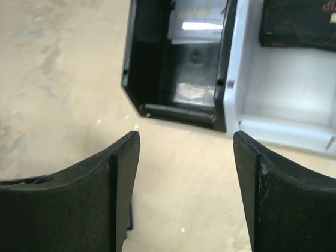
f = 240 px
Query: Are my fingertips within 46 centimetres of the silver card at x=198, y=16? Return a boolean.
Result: true
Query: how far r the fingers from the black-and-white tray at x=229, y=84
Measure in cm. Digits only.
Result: 10
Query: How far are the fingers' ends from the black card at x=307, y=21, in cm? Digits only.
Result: 20
